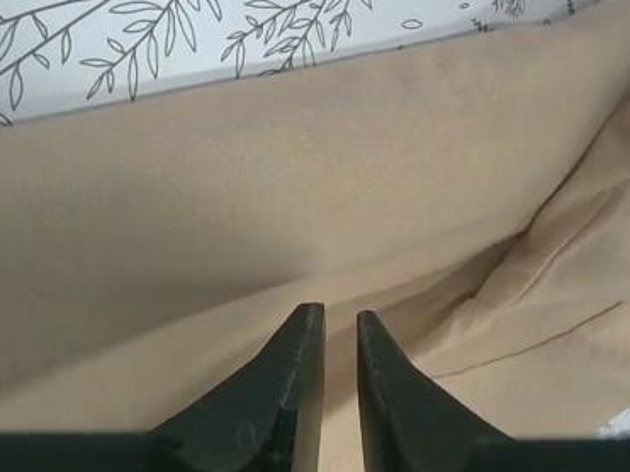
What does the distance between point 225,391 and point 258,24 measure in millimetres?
89

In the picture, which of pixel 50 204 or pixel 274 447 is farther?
pixel 50 204

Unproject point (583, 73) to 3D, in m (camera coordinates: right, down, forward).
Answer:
(0.079, -0.048, 0.192)

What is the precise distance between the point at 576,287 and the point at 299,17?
14.9 centimetres

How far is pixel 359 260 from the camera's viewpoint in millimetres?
170

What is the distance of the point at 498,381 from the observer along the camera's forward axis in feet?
0.833

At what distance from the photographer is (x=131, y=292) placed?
144 mm

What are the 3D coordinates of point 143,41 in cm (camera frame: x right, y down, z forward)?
(-3.5, -4.0, 13.7)

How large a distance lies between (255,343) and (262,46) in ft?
0.246

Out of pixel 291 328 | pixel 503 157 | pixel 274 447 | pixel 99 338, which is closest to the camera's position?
pixel 274 447

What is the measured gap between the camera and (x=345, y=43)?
0.542ft

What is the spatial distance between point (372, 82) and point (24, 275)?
0.089 m

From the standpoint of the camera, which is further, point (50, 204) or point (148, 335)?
point (148, 335)

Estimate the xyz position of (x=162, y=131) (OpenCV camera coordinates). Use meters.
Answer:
(-0.031, -0.021, 0.137)

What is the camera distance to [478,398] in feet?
0.819

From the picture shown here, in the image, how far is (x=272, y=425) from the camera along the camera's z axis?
8.1cm

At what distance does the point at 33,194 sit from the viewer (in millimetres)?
126

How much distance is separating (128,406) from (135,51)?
0.083 metres

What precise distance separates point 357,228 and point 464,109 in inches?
1.67

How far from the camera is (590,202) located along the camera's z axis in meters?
0.222

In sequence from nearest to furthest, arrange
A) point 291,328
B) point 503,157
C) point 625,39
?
point 291,328 → point 503,157 → point 625,39

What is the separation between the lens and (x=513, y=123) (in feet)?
0.592

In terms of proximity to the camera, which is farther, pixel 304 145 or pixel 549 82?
pixel 549 82
